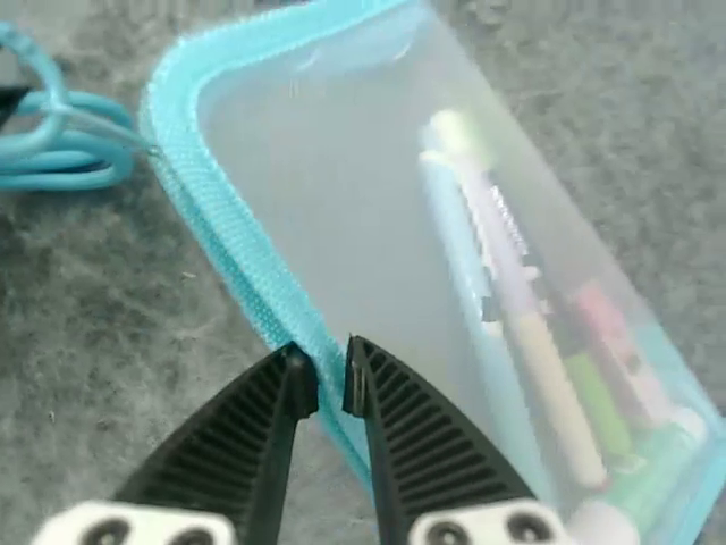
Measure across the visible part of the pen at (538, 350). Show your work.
Actual span ≈ 15.9 cm
Endpoints: (445, 112), (592, 486)
Span in the image = √((592 - 445)² + (486 - 112)²) = 402 px
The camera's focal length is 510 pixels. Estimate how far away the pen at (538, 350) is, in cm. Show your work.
Distance from the camera = focal length × actual span / span in the image = 510 × 15.9 / 402 = 20.2 cm
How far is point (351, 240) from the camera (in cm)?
19.4
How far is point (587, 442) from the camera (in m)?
0.204
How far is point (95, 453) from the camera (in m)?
0.170
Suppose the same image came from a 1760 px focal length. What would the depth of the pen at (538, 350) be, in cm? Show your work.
Distance from the camera = focal length × actual span / span in the image = 1760 × 15.9 / 402 = 69.6 cm
